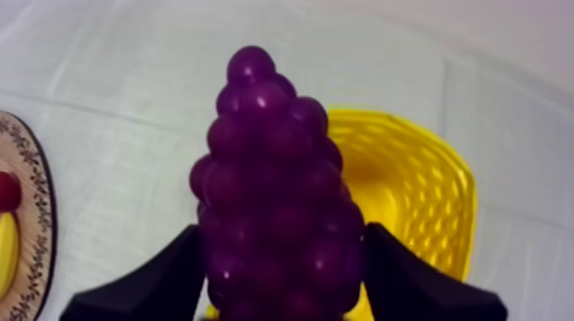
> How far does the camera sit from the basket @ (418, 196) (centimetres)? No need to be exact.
28 centimetres.
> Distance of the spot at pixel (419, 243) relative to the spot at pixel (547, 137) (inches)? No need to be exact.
About 10 inches.
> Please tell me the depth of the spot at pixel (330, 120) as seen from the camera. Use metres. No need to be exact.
0.23 metres or so.
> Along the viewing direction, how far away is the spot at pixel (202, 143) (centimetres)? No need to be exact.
32 centimetres.
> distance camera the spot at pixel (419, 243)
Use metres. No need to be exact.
About 0.27 metres.
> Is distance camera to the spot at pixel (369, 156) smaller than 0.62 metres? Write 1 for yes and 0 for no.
1
